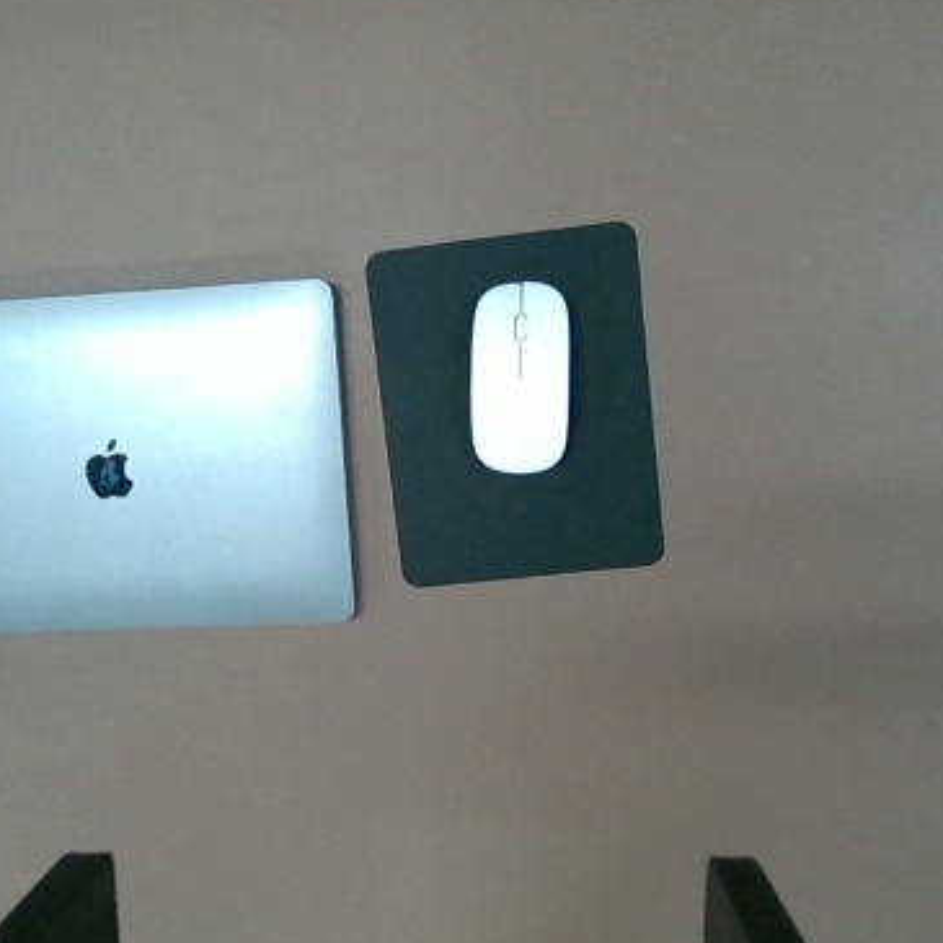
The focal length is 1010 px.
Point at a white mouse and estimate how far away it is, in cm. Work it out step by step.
Pixel: (520, 331)
Edges: (520, 282), (520, 474)
Size in the image = 474 - 282 = 192 px
True size ≈ 11.4 cm
Depth = focal length × true size / size in the image = 1010 × 11.4 / 192 = 60.0 cm
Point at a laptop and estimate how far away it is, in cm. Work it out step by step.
Pixel: (107, 461)
Edges: (97, 296), (120, 629)
Size in the image = √((120 - 97)² + (629 - 296)²) = 334 px
True size ≈ 21.1 cm
Depth = focal length × true size / size in the image = 1010 × 21.1 / 334 = 63.8 cm
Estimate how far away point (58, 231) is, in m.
0.620
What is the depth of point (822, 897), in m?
0.646
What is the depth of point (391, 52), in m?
0.592
